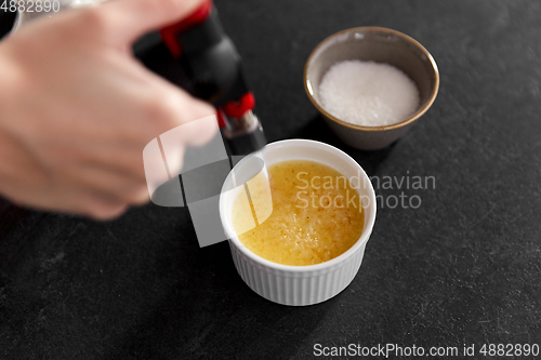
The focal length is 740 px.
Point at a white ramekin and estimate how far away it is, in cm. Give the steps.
Position in the image: (300, 276)
Endpoints: (285, 304), (319, 144)
Apparent size = √((319 − 285)² + (304 − 144)²) = 164 px
Actual size ≈ 9.3 cm
Depth = focal length × actual size / apparent size = 740 × 9.3 / 164 = 42.0 cm
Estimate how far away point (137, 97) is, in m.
0.328
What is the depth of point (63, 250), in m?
0.463
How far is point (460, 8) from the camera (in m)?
0.583
